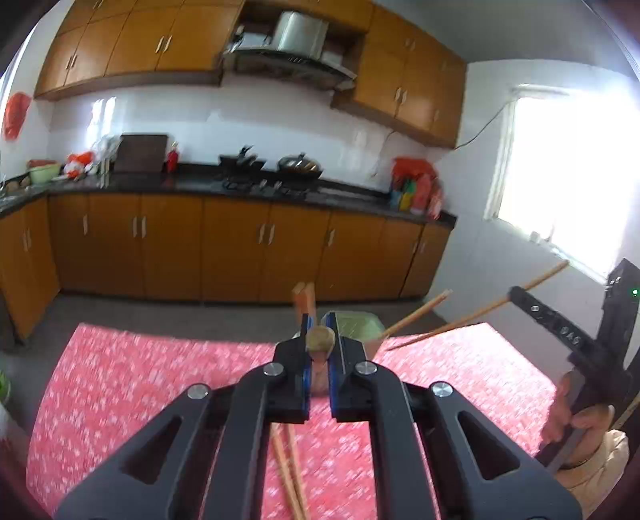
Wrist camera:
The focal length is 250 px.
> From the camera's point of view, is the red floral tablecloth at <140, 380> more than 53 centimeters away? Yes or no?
no
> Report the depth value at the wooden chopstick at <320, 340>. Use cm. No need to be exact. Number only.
9
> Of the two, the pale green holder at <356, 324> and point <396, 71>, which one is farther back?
point <396, 71>
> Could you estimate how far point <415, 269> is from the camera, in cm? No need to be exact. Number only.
197
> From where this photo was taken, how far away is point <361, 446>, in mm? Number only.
301
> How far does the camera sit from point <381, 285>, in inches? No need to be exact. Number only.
75
